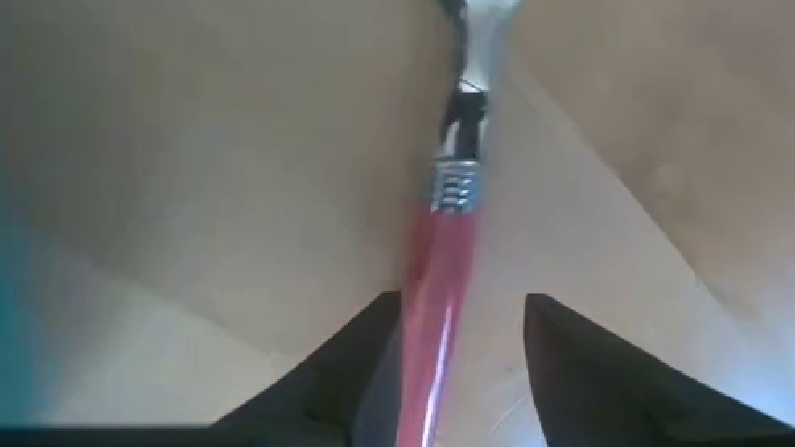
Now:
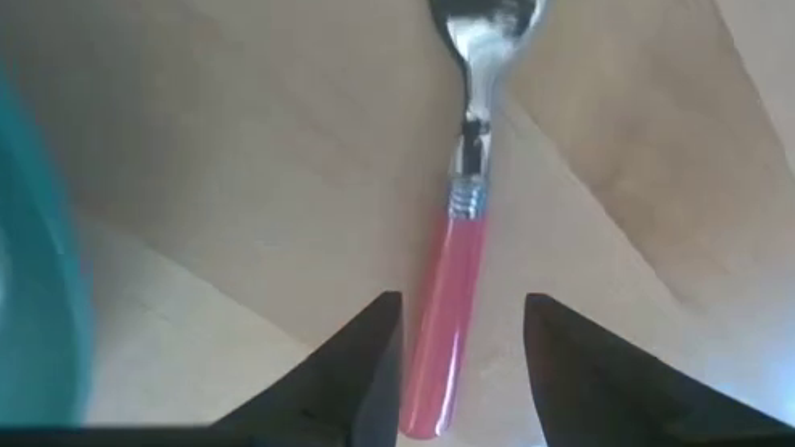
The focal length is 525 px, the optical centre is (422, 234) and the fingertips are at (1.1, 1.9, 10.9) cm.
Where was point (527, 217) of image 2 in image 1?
[536, 211]
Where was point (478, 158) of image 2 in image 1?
[474, 136]
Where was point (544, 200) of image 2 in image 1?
[558, 189]
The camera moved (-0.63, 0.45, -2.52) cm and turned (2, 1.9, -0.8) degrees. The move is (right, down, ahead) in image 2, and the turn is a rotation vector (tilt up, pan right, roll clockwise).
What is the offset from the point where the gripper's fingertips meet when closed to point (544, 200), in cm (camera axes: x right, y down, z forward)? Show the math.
In image 1: (558, 189)
Lens distortion: small, but the point shifts too little to triangulate reliably
Depth by eye: about 14.4 cm
Right of the camera = (x - centre x) * depth / focal length = (544 - 422) * 14.4 / 525 = 3.3 cm
Down from the camera = (y - centre y) * depth / focal length = (200 - 234) * 14.4 / 525 = -0.9 cm
From the fingertips = (right, down, depth) - fingertips = (3.3, -0.9, 14.4) - (1.1, 1.9, 10.9) = (2.2, -2.8, 3.5) cm
Would the fingertips close on that exact spot? no
